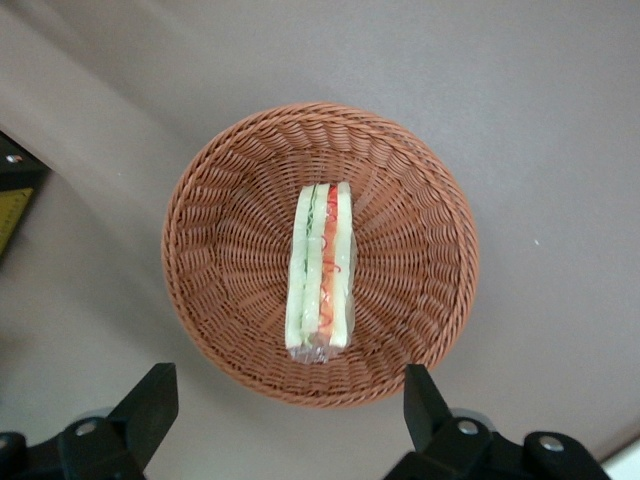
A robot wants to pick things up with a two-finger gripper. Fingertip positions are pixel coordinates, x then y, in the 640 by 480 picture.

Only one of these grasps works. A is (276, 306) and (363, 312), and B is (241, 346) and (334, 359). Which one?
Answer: A

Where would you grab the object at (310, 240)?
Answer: [[277, 299], [361, 301]]

